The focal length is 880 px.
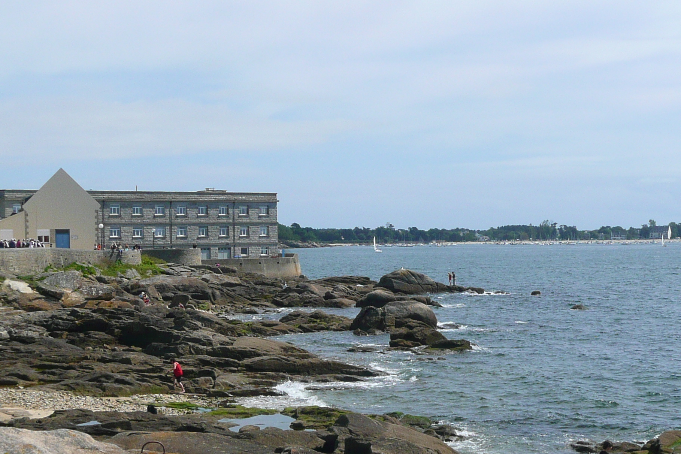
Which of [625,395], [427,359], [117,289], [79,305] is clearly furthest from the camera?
[117,289]

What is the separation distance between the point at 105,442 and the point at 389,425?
8992mm

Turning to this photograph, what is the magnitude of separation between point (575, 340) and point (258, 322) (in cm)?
2130

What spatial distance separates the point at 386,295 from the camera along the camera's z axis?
63602 mm

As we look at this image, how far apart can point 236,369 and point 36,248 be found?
33.1 meters

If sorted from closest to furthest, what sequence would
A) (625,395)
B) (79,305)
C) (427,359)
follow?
1. (625,395)
2. (427,359)
3. (79,305)

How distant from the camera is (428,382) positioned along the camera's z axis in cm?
3845

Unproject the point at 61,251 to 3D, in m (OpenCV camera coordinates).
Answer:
(-21.67, 1.98, 69.71)

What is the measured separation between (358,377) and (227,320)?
15.9 m

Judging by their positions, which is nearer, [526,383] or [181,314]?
[526,383]

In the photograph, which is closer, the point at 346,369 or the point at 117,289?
the point at 346,369

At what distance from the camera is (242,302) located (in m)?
75.0

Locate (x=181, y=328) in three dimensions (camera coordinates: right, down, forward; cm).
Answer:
(-779, 503, 4357)

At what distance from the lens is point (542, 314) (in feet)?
232

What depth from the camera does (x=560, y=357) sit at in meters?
46.6

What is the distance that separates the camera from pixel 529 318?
67.2 meters

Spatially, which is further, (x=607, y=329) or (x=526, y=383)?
(x=607, y=329)

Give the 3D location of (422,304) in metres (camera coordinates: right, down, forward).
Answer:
(5.50, 5.19, 58.71)

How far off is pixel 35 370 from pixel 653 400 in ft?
80.3

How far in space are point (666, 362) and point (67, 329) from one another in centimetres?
3027

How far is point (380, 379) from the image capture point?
127 feet

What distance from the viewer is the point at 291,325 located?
192 ft

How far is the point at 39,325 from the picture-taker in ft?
147
